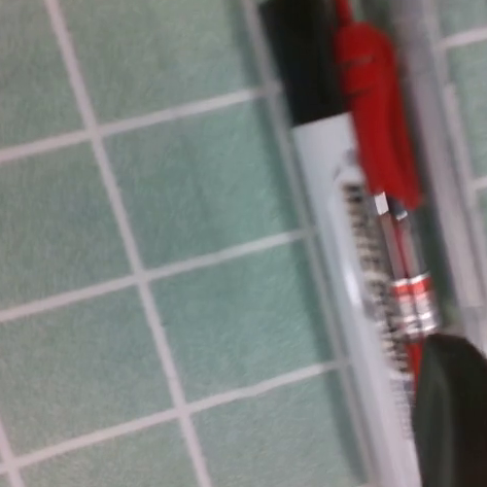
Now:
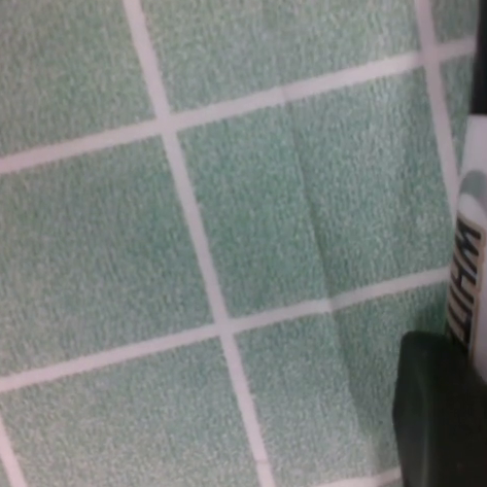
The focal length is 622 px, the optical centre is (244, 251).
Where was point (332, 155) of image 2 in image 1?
[210, 154]
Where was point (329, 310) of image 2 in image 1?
[216, 262]
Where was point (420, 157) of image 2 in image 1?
[269, 154]
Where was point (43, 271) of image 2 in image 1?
[7, 238]
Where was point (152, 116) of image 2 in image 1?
[84, 128]
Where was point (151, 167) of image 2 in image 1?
[84, 163]
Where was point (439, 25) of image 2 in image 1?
[275, 67]
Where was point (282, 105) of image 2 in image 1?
[173, 120]
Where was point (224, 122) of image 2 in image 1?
[134, 131]
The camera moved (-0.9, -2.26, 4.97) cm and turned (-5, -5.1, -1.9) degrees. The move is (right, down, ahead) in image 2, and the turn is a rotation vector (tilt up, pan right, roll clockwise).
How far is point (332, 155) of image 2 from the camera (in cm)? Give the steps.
Match in image 1: (210, 154)
Lens distortion: small
Without the rotation = (210, 154) rotated by (5, 5.1, 1.9) degrees = (270, 97)
Shift in x = 270 − 332 = -62 px
Pixels from centre = 270 − 244 = 26 px
Depth = (focal length × move right − pixels from centre × move ahead) / shift = (622 × (-0.9) − 26 × 4.97) / (-62) = (-559.8 − 129.22) / (-62) = -689.02 / (-62) = 11.1 cm
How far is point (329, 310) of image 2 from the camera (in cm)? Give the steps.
Match in image 1: (216, 262)
Lens distortion: small
Without the rotation = (216, 262) rotated by (5, 5.1, 1.9) degrees = (272, 208)
Shift in y = 208 − 310 = -102 px
Pixels from centre = 208 − 251 = -43 px
Depth = (focal length × move down − pixels from centre × move ahead) / shift = (622 × (-2.26) − (-43) × 4.97) / (-102) = (-1405.72 − (-213.71)) / (-102) = -1192.01 / (-102) = 11.7 cm
